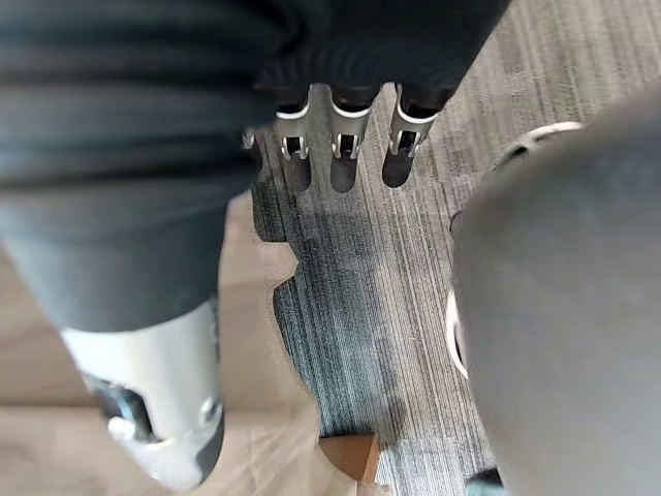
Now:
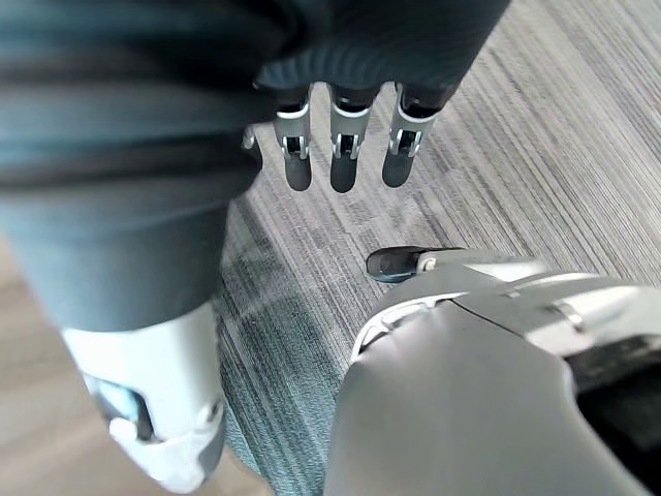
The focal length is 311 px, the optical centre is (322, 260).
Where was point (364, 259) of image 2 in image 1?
[447, 216]
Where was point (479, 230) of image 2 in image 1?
hidden
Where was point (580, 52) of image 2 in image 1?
out of view
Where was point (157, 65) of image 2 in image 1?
on the gripper
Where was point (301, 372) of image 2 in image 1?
[348, 309]
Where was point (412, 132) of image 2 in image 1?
on the gripper
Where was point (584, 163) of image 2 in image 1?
out of view
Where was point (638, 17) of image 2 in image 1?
out of view
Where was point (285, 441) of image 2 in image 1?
[317, 365]
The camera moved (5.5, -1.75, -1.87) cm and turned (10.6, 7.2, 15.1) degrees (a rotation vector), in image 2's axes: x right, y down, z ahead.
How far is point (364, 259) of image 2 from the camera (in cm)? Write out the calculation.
In image 1: (447, 216)
Lens distortion: small
Corrected for the turn = (447, 216) rotated by (-10.6, -7.2, -15.1) degrees = (395, 250)
Parallax in x = 395 - 364 = 31 px
Pixels from centre = 395 - 322 = 73 px
Depth = (focal length * move right - pixels from centre * move ahead) / parallax = (311 * 5.5 - 73 * (-1.87)) / 31 = (1710.5 - (-136.51)) / 31 = 1847.01 / 31 = 59.6 cm
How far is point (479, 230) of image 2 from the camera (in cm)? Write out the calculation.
In image 1: hidden, so can't triangulate
Estimated depth: about 55.1 cm
